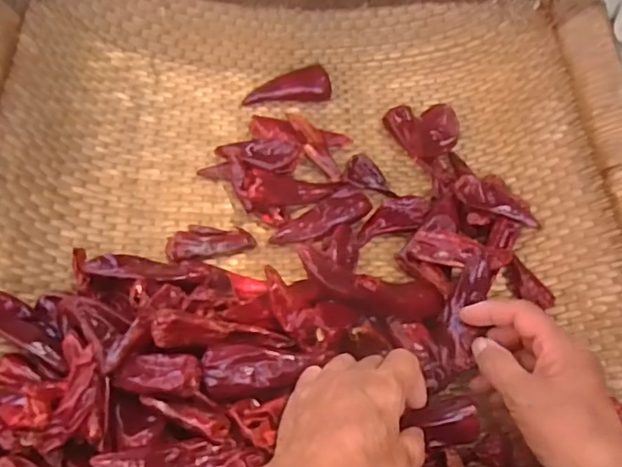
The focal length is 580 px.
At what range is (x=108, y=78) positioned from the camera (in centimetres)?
58.1

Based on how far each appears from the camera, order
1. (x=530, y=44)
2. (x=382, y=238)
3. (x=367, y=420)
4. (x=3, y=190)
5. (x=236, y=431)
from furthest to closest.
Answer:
(x=530, y=44)
(x=382, y=238)
(x=3, y=190)
(x=236, y=431)
(x=367, y=420)

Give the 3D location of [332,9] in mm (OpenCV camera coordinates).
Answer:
(21, -225, 589)

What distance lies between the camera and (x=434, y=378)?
432 millimetres

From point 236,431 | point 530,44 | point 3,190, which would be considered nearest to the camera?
point 236,431

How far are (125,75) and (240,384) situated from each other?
0.36m

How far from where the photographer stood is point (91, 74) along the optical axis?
0.57 m

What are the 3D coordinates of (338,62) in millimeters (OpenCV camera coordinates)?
(28, -180, 615)

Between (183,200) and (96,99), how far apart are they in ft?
0.45

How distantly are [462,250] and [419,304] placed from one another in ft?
0.22

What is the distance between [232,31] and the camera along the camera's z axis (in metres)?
0.59

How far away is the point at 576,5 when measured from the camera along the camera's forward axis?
1.798 ft

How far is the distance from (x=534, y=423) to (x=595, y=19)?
0.38m

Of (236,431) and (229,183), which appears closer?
(236,431)

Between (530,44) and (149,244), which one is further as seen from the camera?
(530,44)

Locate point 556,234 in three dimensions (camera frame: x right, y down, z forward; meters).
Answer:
(0.213, 0.001, 0.505)

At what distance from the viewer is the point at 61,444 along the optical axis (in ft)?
1.16

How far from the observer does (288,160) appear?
536mm

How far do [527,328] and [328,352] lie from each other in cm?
13.3

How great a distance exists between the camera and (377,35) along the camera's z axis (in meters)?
0.61

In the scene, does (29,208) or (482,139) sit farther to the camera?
(482,139)

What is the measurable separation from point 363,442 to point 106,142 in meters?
0.39

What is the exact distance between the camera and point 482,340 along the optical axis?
40.0 cm
